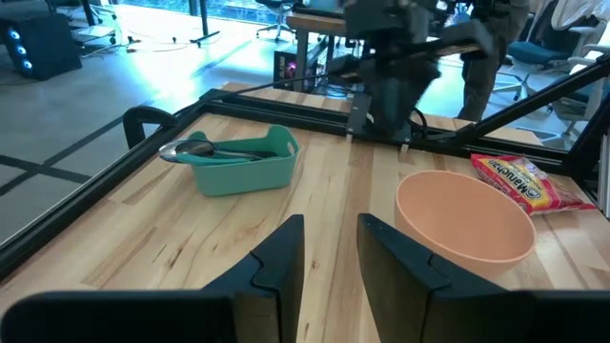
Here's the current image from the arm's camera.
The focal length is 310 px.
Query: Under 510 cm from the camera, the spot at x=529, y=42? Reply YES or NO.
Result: YES
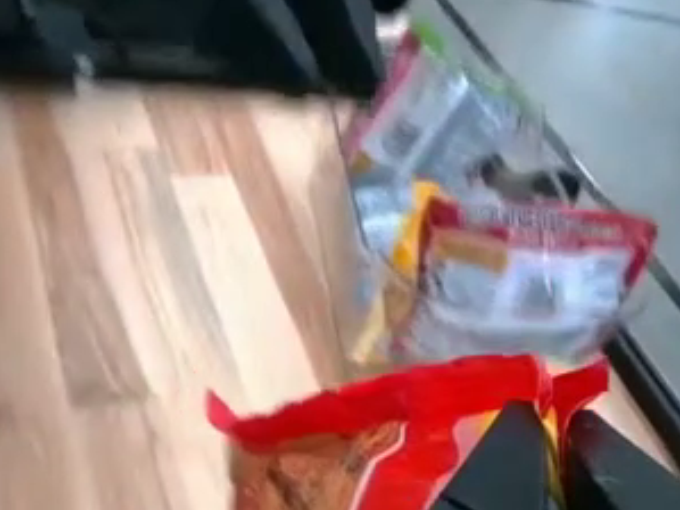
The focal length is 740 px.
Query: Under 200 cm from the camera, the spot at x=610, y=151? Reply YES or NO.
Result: NO
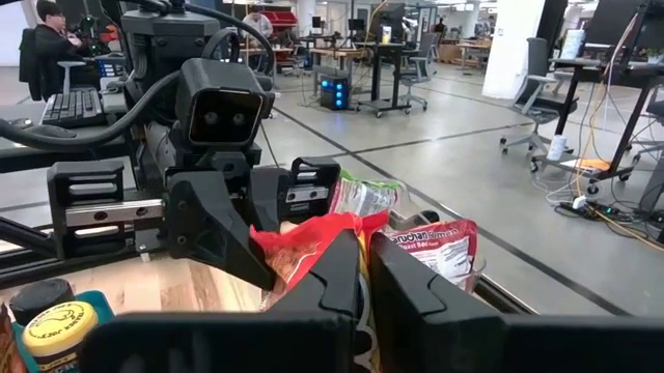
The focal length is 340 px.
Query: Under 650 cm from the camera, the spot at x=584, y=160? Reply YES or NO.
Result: YES
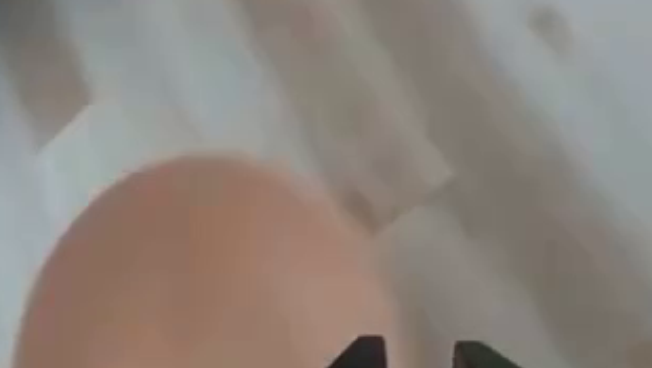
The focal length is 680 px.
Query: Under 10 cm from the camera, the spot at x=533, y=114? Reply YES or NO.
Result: NO
